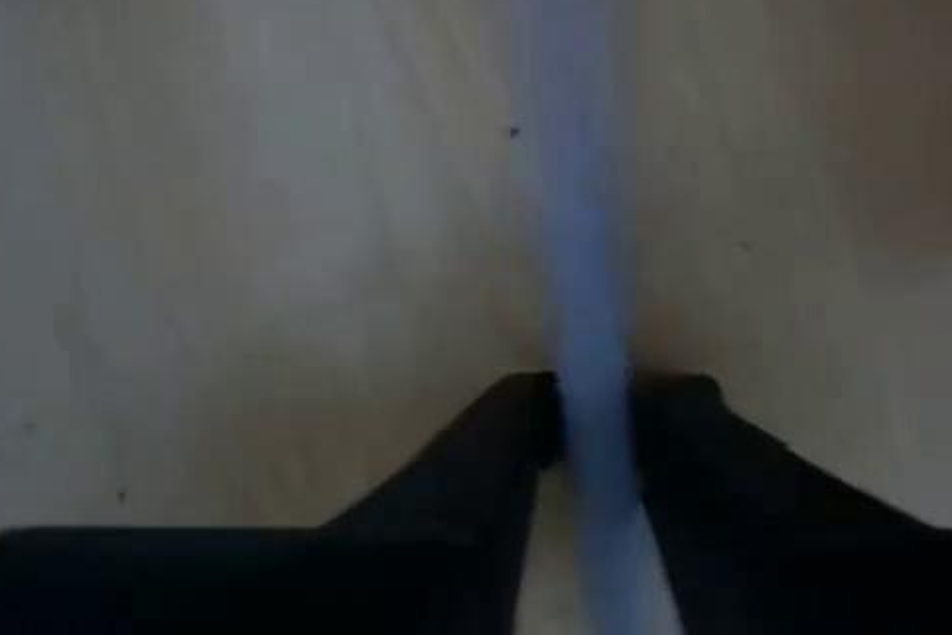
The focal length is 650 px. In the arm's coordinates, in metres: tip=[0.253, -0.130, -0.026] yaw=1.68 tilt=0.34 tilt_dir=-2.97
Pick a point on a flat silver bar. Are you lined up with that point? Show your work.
Flat silver bar: at (582, 221)
Where the gripper would land: (574, 394)
Gap right in the picture ≈ -0.001 m
Gap up in the picture ≈ 0.027 m
Picture right, in the arm's axes = (cos(yaw), sin(yaw)) = (cos(1.68), sin(1.68)) = (-0.109, 0.994)
Picture up, in the arm's axes = (-sin(yaw), cos(yaw)) = (-0.994, -0.109)
Move = gap right * picture right + gap up * picture up = -0.001 * (-0.109, 0.994) + 0.027 * (-0.994, -0.109) = (-0.027, -0.004) m
Target = tip + move = (0.253, -0.130) + (-0.027, -0.004) = (0.226, -0.134) m
Length of the move = sqrt((-0.027)^2 + (-0.004)^2) = 0.027 m
Lined up (within 0.02 m)? 0.027 >= 0.02, so no
